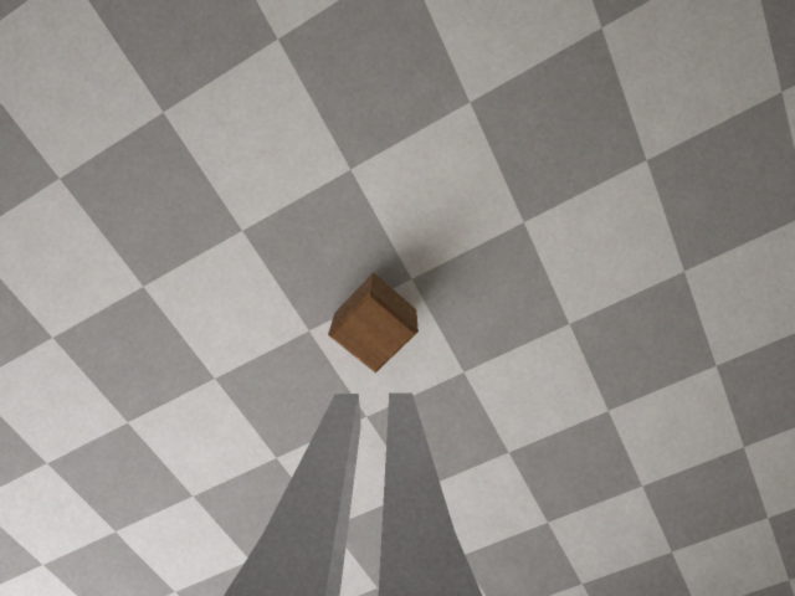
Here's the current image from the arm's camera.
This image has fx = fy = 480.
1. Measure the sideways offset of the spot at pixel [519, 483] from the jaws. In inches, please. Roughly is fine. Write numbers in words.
Three inches to the right
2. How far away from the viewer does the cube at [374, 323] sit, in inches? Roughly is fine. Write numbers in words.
Eight inches
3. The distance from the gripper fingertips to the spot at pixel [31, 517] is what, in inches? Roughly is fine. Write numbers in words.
Eleven inches
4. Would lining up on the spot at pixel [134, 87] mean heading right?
No
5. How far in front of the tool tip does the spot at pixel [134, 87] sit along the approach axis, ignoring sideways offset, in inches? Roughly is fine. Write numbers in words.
Four inches
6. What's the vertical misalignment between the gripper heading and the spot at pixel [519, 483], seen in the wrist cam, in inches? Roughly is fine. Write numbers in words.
Five inches down
